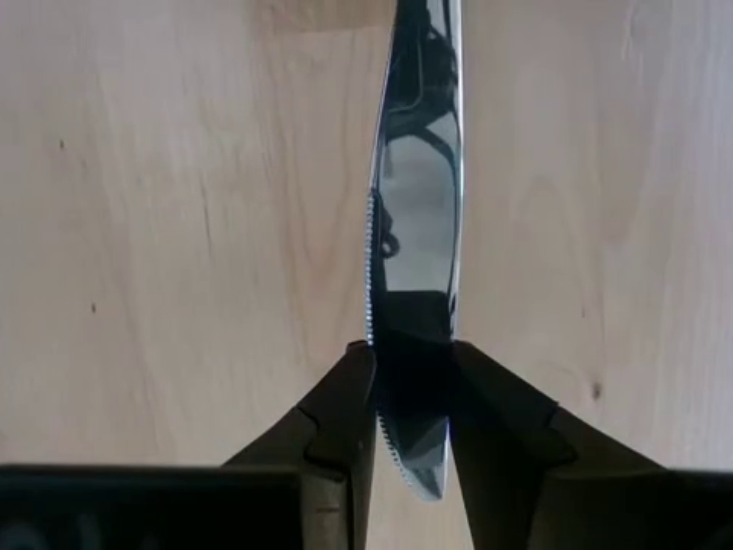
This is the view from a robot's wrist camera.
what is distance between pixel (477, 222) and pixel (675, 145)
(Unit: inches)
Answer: 2.4 inches
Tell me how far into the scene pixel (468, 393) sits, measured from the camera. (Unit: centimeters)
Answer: 8.0 centimeters
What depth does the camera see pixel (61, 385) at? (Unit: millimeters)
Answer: 144 millimeters
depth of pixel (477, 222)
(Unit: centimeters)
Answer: 14.5 centimeters
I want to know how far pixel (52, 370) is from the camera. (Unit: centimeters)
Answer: 14.3 centimeters
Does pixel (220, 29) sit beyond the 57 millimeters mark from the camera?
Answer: yes
